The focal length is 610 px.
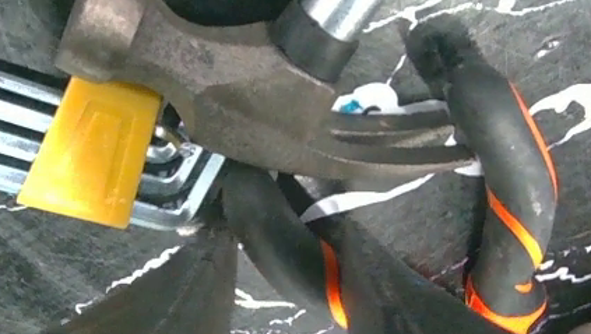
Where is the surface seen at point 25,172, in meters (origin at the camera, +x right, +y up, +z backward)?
(-0.055, -0.001, -0.122)

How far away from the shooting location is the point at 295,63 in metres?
0.105

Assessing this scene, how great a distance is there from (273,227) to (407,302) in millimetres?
41

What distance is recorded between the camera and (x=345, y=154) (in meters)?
0.119

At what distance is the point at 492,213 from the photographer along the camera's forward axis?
0.141 m

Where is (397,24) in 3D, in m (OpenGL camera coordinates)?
(0.020, 0.028, -0.120)

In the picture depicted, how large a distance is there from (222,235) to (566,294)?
119mm

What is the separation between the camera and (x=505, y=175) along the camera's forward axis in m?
0.121

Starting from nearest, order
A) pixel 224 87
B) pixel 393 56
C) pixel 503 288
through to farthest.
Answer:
pixel 224 87 → pixel 393 56 → pixel 503 288

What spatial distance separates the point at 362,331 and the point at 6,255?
8.8 centimetres

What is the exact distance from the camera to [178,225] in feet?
0.466

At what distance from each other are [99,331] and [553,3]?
105mm

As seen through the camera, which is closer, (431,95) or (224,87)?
(224,87)

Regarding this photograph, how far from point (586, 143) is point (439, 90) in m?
0.045

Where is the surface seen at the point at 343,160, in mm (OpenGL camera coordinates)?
(9, 1, -118)

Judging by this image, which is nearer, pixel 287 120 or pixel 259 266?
pixel 287 120

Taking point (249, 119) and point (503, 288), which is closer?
point (249, 119)

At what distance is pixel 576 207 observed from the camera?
0.164m

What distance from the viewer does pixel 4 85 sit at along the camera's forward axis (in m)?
0.112

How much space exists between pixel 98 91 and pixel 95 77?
0.54 inches

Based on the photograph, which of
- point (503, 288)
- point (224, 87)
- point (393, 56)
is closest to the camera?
point (224, 87)

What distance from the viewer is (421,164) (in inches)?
4.78

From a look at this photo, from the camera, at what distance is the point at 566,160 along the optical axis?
152 millimetres
